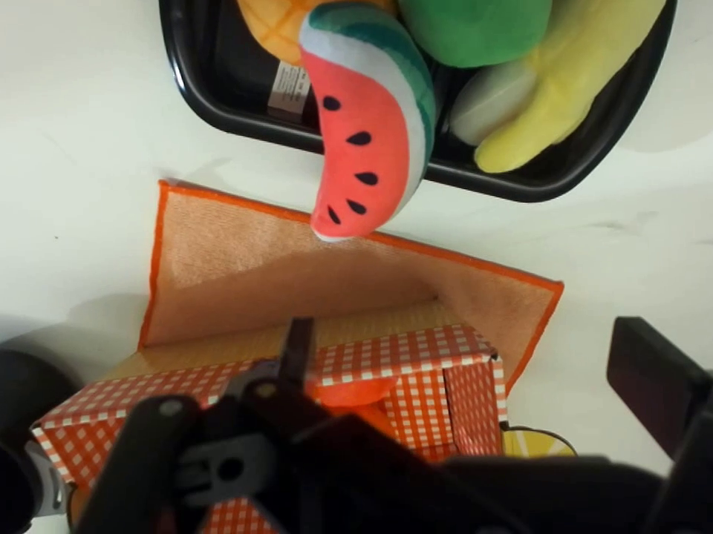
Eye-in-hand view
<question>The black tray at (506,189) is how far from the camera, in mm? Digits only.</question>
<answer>318</answer>
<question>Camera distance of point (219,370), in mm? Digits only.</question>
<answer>328</answer>
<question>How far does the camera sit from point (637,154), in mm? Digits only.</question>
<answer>333</answer>
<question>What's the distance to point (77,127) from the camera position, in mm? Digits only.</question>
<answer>327</answer>
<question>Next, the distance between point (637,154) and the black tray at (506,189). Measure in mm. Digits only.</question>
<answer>88</answer>
